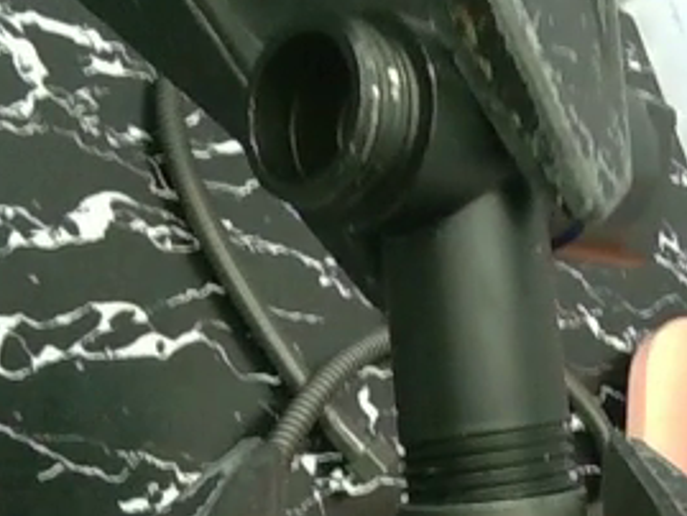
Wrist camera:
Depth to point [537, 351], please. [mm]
approximately 110 millimetres

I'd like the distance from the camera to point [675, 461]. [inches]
approximately 22.0 inches

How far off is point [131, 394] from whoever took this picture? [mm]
approximately 410 millimetres

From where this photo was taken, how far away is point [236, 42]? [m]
approximately 0.120 metres

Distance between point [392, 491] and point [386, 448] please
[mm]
approximately 20 millimetres

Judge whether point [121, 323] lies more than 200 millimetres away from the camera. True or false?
true

